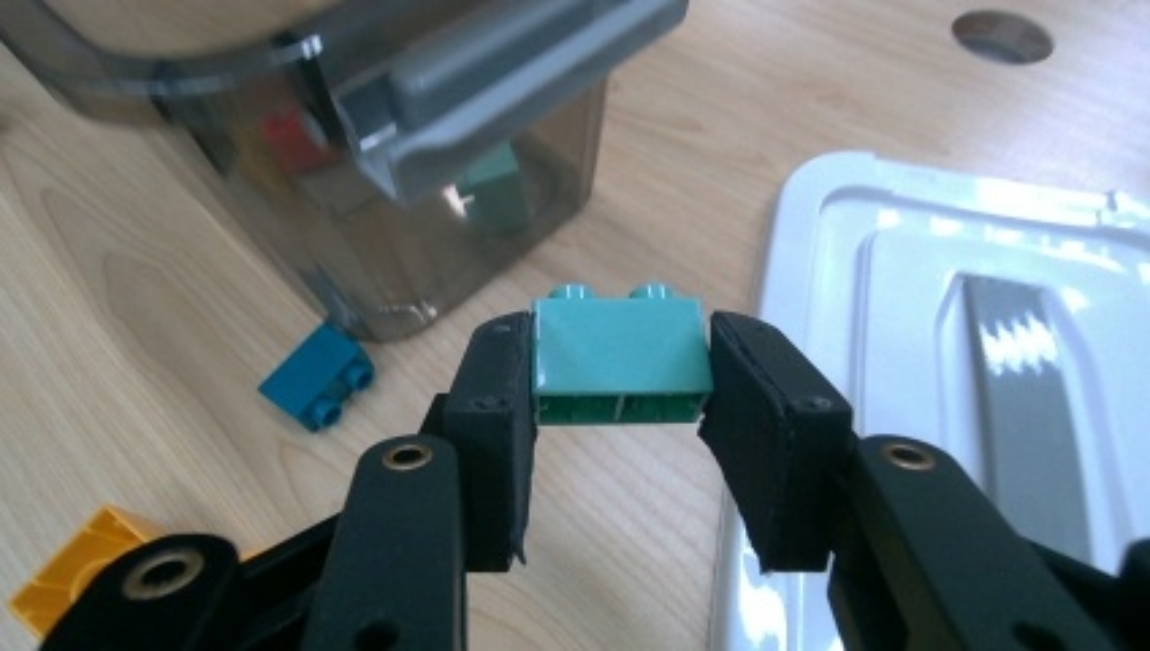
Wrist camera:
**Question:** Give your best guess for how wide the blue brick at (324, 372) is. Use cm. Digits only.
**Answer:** 3.0

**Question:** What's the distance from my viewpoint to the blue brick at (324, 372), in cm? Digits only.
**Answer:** 19.7

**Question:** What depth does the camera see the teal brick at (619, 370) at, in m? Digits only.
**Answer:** 0.095

